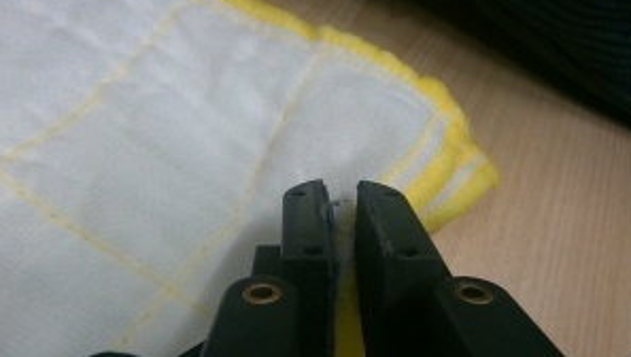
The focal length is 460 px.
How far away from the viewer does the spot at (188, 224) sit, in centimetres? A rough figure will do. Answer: 12 cm
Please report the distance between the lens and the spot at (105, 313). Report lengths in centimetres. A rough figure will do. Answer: 10 cm
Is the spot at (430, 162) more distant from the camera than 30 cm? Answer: no
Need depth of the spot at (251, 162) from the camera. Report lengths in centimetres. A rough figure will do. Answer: 13 cm
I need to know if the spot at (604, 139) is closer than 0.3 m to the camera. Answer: yes
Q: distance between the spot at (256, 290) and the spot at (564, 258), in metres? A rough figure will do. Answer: 0.11 m
